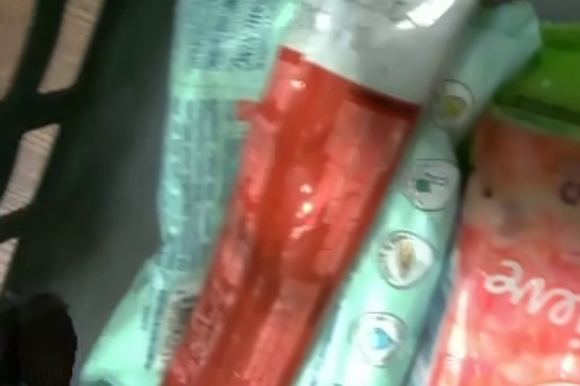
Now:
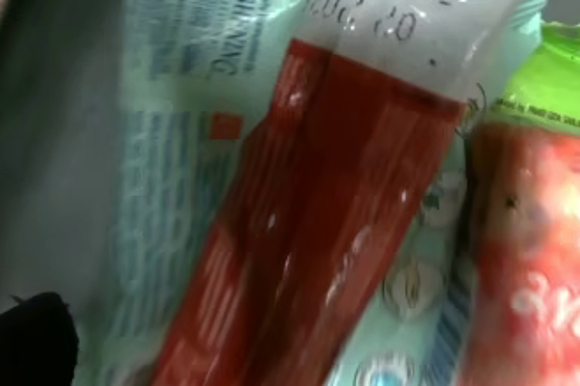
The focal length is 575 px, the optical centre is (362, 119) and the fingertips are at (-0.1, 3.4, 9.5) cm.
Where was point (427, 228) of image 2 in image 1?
[419, 208]
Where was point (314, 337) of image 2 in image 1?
[297, 289]
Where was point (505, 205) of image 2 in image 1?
[483, 195]
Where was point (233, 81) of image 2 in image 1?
[250, 75]
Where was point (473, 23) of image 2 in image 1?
[419, 36]
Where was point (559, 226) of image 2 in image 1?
[533, 220]
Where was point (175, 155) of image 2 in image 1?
[207, 132]
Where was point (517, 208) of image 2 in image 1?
[493, 199]
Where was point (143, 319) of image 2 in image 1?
[186, 258]
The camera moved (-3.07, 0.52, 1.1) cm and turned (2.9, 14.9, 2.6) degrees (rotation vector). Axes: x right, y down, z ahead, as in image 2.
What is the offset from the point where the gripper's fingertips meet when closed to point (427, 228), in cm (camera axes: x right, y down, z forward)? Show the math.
Match in image 1: (419, 208)
Lens distortion: small
With the camera's turn undone = (419, 208) rotated by (-2.9, -14.9, -2.6) degrees = (273, 240)
Parallax in x = 273 - 427 = -154 px
Pixels from centre = 273 - 362 = -89 px
Depth = (focal length * move right - pixels from centre * move ahead) / parallax = (575 * (-3.07) - (-89) * 1.1) / (-154) = (-1765.25 - (-97.9)) / (-154) = -1667.35 / (-154) = 10.8 cm
Right of the camera = (x - centre x) * depth / focal length = (427 - 362) * 10.8 / 575 = 1.2 cm
Down from the camera = (y - centre y) * depth / focal length = (228 - 119) * 10.8 / 575 = 2.0 cm
Offset = (right, down, depth) - fingertips = (1.2, 2.0, 10.8) - (-0.1, 3.4, 9.5) = (1.3, -1.4, 1.3) cm
Between the fingers? no
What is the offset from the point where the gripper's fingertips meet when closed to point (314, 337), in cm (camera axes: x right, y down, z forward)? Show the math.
Match in image 1: (297, 289)
Lens distortion: small
With the camera's turn undone = (297, 289) rotated by (-2.9, -14.9, -2.6) degrees = (144, 340)
Parallax in x = 144 - 314 = -170 px
Pixels from centre = 144 - 362 = -218 px
Depth = (focal length * move right - pixels from centre * move ahead) / parallax = (575 * (-3.07) - (-218) * 1.1) / (-170) = (-1765.25 - (-239.8)) / (-170) = -1525.45 / (-170) = 9.0 cm
Right of the camera = (x - centre x) * depth / focal length = (314 - 362) * 9.0 / 575 = -0.8 cm
Down from the camera = (y - centre y) * depth / focal length = (337 - 119) * 9.0 / 575 = 3.4 cm
Offset = (right, down, depth) - fingertips = (-0.8, 3.4, 9.0) - (-0.1, 3.4, 9.5) = (-0.7, 0.0, -0.5) cm
Between the fingers? yes
